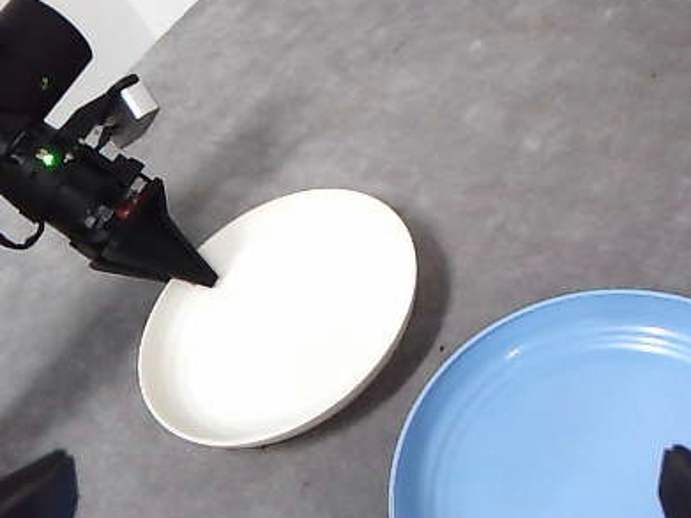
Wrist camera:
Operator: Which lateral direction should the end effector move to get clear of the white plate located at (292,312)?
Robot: right
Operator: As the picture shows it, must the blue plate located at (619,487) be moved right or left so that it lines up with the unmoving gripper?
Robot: left
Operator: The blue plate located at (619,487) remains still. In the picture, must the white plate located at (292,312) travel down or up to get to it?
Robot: down
